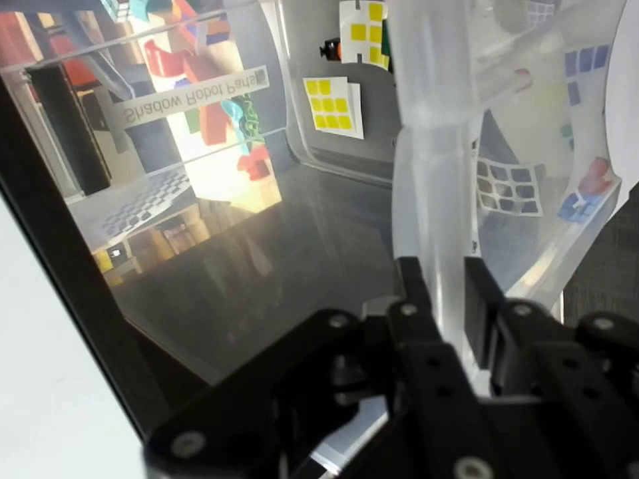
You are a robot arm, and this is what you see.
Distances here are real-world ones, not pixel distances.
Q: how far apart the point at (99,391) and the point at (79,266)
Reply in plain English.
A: Roughly 6.3 cm.
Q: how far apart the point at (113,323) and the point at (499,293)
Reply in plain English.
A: Roughly 17.5 cm.
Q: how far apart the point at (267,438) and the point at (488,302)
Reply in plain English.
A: Roughly 7.8 cm.
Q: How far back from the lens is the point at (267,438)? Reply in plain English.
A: 8.6 cm.
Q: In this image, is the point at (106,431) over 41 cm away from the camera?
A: No
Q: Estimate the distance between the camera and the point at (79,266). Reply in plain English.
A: Looks like 21.5 cm.
